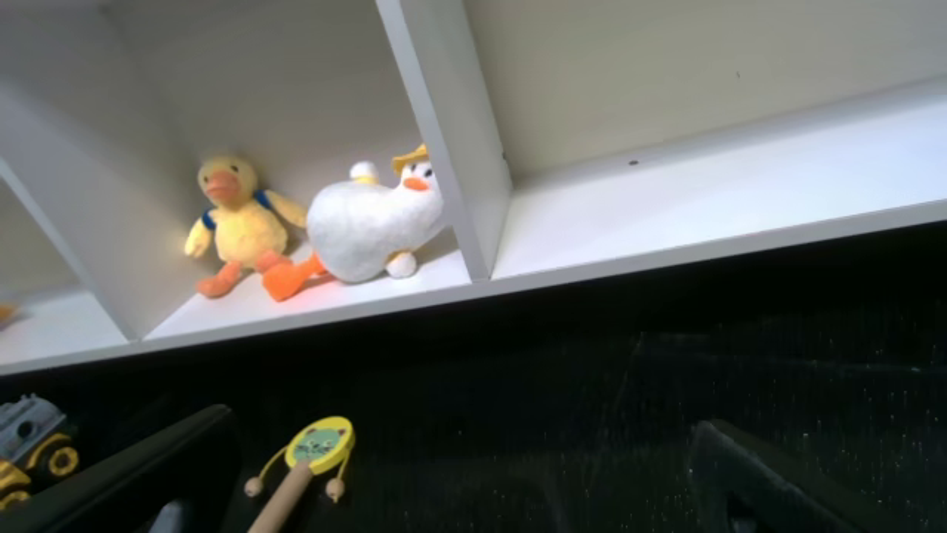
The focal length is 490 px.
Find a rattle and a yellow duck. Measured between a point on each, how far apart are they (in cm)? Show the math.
Rattle: at (320, 446), depth ~ 34.3 cm
Yellow duck: at (241, 222), depth ~ 45.1 cm
Difference across the image ~ 20.0 cm
Depth difference = 45.1 - 34.3 = 10.8 cm
Distance = sqrt(difference across the image**2 + depth difference**2) = sqrt(20.0**2 + 10.8**2) = 22.7 cm
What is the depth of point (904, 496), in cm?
21.9
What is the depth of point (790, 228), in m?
0.270
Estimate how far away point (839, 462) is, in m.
0.240
